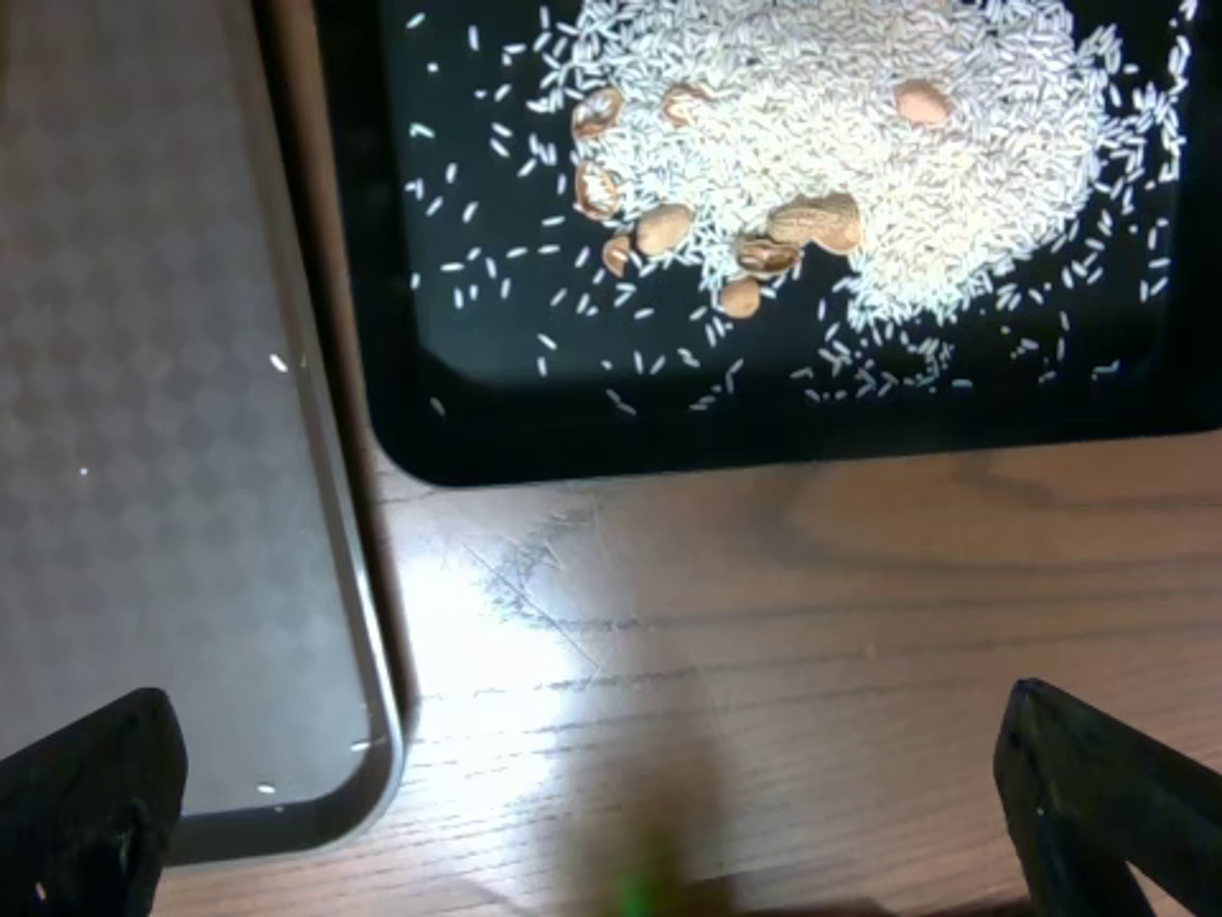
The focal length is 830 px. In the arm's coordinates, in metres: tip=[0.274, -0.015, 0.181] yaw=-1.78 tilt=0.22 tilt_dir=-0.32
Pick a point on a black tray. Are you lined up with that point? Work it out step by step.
Black tray: at (1200, 347)
Going straight down, the gripper lands at: (562, 452)
Error right in the image ≈ 0.209 m
Error up in the image ≈ 0.034 m
Image right, in the arm's axes = (cos(yaw), sin(yaw)) = (cos(-1.78), sin(-1.78)) = (-0.208, -0.978)
Image up, in the arm's axes = (-sin(yaw), cos(yaw)) = (0.978, -0.208)
Move = error right × image right + error up × image up = 0.209 × (-0.208, -0.978) + 0.034 × (0.978, -0.208) = (-0.010, -0.211) m
Target = tip + move = (0.274, -0.015) + (-0.010, -0.211) = (0.264, -0.226) m
Length of the move = √((-0.010)² + (-0.211)²) = 0.211 m
Lined up (within 0.02 m)? 0.211 ≥ 0.02, so no
